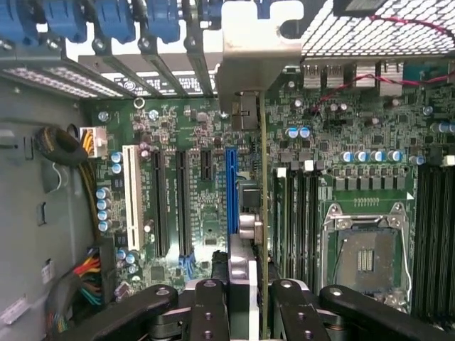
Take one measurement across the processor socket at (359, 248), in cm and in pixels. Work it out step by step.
Actual size ≈ 7.3 cm
Opposite edges: (320, 248), (407, 248)
Size in pixels = 407 - 320 = 87 px
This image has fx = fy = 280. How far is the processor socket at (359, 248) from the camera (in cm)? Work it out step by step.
Depth = focal length · actual size / size in pixels = 280 · 7.3 / 87 = 23.5 cm
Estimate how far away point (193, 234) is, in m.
0.240
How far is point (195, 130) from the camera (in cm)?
23.3
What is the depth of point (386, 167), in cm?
23.6
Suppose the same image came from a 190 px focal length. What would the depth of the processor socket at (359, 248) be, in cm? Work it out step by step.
Depth = focal length · actual size / size in pixels = 190 · 7.3 / 87 = 15.9 cm
